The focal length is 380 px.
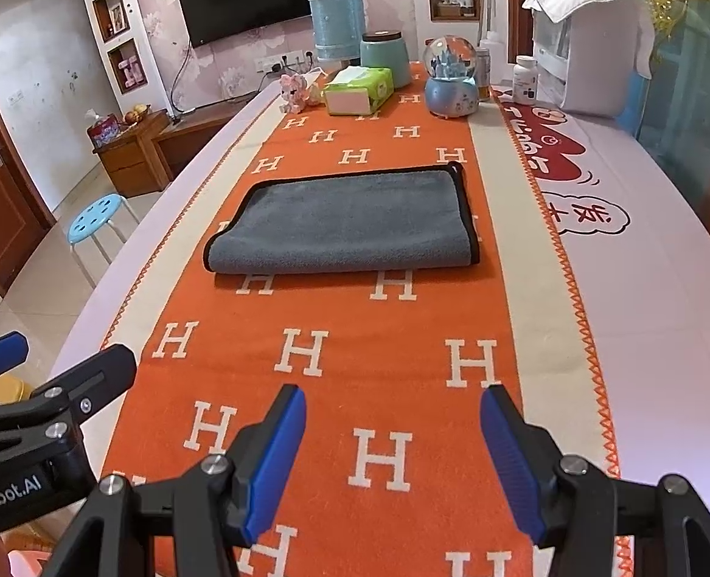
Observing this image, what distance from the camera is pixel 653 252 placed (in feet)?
1.090

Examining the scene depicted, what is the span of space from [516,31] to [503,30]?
0.234m

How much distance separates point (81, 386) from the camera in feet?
0.333

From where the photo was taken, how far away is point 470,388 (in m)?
0.276

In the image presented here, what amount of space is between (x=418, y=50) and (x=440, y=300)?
84.29 inches

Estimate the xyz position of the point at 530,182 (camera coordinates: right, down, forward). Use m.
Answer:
(0.232, -0.144, 0.445)

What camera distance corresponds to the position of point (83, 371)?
0.345 feet

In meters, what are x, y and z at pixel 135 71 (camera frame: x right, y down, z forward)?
(-1.668, -1.586, 2.057)

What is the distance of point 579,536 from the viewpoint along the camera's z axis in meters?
0.049

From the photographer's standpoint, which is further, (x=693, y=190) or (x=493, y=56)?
(x=493, y=56)

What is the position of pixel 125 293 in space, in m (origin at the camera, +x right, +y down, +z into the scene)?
(-0.313, 0.005, 0.437)

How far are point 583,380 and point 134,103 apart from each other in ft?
10.193

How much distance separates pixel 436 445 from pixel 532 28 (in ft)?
5.910

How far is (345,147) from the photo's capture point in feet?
1.920

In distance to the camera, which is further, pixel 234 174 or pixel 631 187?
pixel 234 174

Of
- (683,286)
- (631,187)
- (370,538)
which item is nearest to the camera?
(370,538)

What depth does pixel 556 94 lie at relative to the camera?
60.3 cm

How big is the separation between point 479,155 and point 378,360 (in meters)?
0.366

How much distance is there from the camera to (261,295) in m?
0.384

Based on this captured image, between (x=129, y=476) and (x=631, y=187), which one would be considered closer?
(x=129, y=476)

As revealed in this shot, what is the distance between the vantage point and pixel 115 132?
2062mm

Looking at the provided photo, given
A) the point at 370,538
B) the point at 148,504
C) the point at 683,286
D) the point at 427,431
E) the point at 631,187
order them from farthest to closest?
1. the point at 631,187
2. the point at 683,286
3. the point at 427,431
4. the point at 370,538
5. the point at 148,504

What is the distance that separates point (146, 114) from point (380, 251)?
2683 mm
